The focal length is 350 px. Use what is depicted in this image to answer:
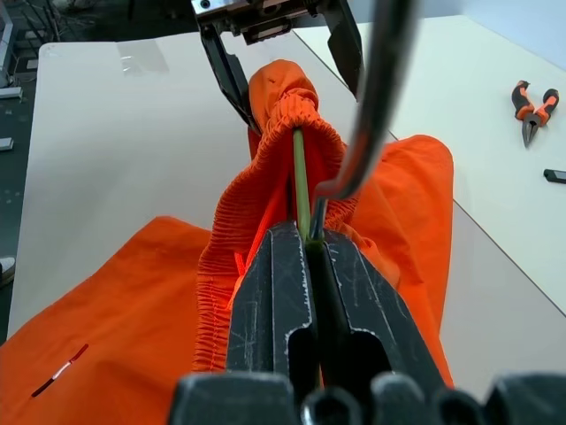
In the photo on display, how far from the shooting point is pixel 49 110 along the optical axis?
41.6 centimetres

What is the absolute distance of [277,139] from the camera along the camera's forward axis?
4.70 inches

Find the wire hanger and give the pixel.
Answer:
(300,182)

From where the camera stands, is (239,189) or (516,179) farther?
(516,179)

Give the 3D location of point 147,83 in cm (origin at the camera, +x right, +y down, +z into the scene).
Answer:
(-18.0, -16.9, 47.3)

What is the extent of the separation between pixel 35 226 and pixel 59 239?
2.7cm

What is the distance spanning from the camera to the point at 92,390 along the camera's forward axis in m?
0.20

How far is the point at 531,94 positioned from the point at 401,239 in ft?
1.36

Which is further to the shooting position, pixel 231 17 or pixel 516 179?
pixel 516 179

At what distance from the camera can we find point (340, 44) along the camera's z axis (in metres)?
0.22

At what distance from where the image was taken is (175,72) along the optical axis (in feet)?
1.64

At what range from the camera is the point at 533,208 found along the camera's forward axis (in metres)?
0.35

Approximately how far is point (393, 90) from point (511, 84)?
609 millimetres

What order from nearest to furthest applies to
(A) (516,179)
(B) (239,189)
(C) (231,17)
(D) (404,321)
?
1. (D) (404,321)
2. (B) (239,189)
3. (C) (231,17)
4. (A) (516,179)

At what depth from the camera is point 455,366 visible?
23.9cm

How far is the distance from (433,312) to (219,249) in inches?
7.43

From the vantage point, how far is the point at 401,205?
0.32 meters

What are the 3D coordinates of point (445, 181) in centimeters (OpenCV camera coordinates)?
(16.2, -2.7, 34.4)
